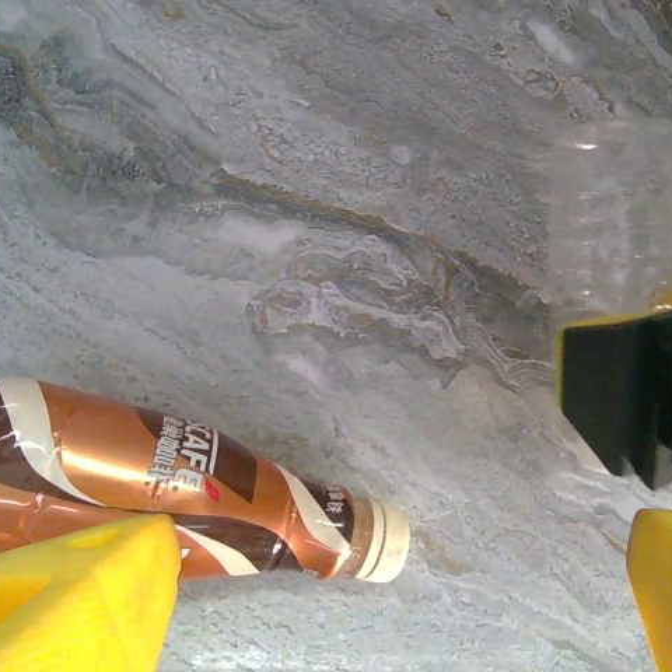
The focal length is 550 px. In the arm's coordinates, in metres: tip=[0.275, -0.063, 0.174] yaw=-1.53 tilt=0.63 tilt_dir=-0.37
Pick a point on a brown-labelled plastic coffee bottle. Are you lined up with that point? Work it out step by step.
Brown-labelled plastic coffee bottle: pixel (48, 461)
Going straight down, the gripper lands at: (301, 459)
Gap right in the image ~ -0.084 m
Gap up in the image ~ 0.006 m
Image right, in the arm's axes = (cos(yaw), sin(yaw)) = (cos(-1.53), sin(-1.53)) = (0.041, -0.999)
Image up, in the arm's axes = (-sin(yaw), cos(yaw)) = (0.999, 0.041)
Move = gap right * image right + gap up * image up = -0.084 * (0.041, -0.999) + 0.006 * (0.999, 0.041) = (0.003, 0.084) m
Target = tip + move = (0.275, -0.063) + (0.003, 0.084) = (0.278, 0.021) m
Length of the move = sqrt(0.003**2 + 0.084**2) = 0.084 m
Lined up (within 0.02 m)? 0.084 >= 0.02, so no
